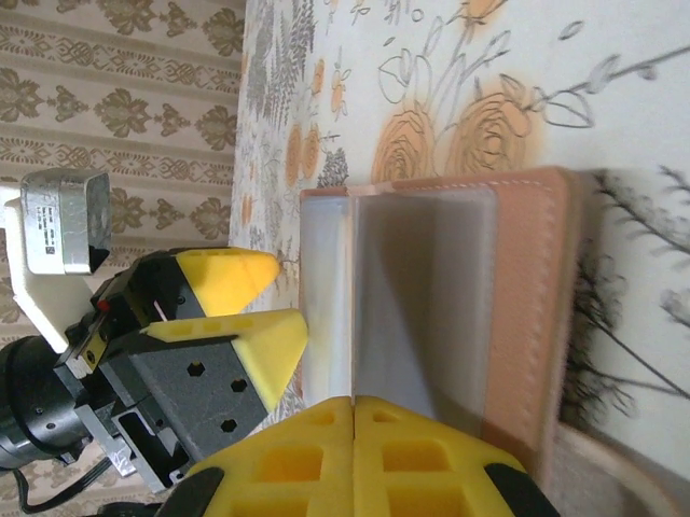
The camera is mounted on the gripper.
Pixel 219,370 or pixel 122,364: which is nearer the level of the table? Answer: pixel 219,370
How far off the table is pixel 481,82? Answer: around 0 millimeters
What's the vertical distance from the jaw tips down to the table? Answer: around 25 millimeters
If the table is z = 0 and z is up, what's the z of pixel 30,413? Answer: around 122 millimeters
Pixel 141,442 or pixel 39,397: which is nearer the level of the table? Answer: pixel 141,442
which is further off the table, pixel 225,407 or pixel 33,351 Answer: pixel 33,351
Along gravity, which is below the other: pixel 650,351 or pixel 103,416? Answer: pixel 650,351
